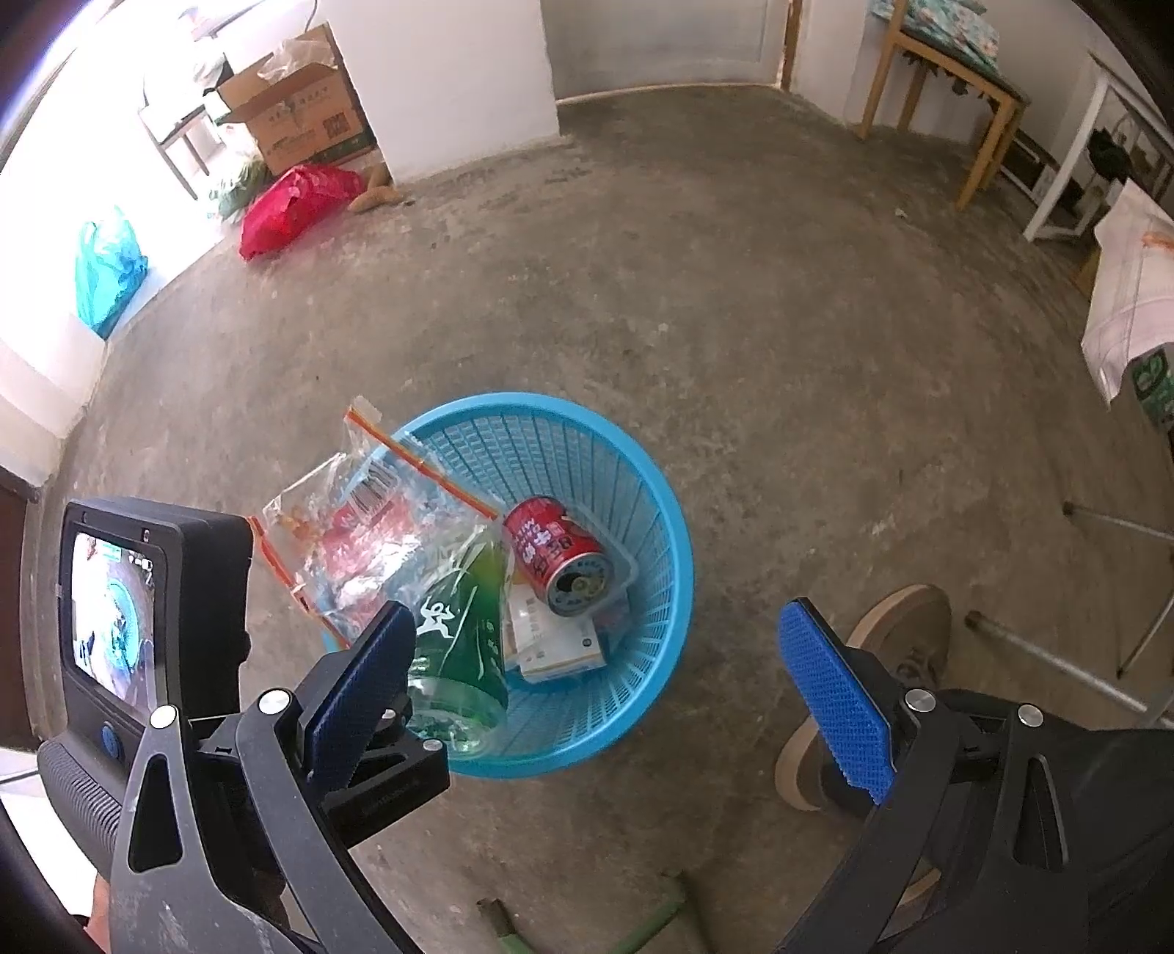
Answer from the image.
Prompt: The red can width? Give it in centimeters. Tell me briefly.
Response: About 4.8 centimeters across.

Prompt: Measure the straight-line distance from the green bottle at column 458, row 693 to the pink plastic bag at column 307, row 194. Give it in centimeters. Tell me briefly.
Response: That's roughly 96.2 centimeters.

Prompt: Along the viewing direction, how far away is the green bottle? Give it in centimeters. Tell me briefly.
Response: It's roughly 18.0 centimeters from the lens.

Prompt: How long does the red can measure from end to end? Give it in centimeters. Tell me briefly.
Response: I'd guess 8.5 centimeters.

